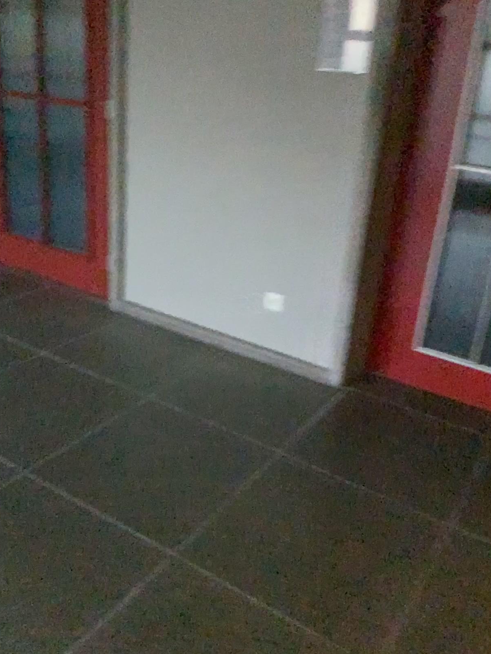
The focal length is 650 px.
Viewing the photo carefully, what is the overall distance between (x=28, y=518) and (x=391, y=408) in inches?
64.3

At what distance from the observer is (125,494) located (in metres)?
2.27

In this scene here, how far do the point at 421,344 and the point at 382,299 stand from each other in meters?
0.30

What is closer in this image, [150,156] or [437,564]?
[437,564]

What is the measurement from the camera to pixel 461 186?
2.88 meters

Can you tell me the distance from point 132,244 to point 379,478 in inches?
77.2

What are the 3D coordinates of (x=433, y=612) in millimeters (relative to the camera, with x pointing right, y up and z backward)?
(545, -827, -1909)

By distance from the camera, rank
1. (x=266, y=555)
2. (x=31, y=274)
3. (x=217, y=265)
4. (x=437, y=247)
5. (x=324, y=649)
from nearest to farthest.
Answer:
1. (x=324, y=649)
2. (x=266, y=555)
3. (x=437, y=247)
4. (x=217, y=265)
5. (x=31, y=274)

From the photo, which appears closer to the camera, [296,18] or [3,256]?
[296,18]

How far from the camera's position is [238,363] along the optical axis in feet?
10.7

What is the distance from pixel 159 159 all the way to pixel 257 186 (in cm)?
61

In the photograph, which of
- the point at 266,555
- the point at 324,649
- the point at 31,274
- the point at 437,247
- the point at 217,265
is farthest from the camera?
the point at 31,274

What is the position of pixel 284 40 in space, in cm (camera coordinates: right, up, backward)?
(17, 125, -277)

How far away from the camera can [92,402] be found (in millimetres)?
2802

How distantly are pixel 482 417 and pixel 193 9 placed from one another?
2299 millimetres

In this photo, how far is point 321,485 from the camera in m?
2.40

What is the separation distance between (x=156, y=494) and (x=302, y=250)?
136 cm

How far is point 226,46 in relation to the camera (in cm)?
293

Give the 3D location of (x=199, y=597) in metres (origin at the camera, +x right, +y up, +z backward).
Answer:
(-0.13, -0.77, -1.88)

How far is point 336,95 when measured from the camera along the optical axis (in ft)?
9.03

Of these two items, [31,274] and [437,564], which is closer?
[437,564]

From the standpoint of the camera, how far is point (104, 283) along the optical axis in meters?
3.73

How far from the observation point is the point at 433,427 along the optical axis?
2.86 m
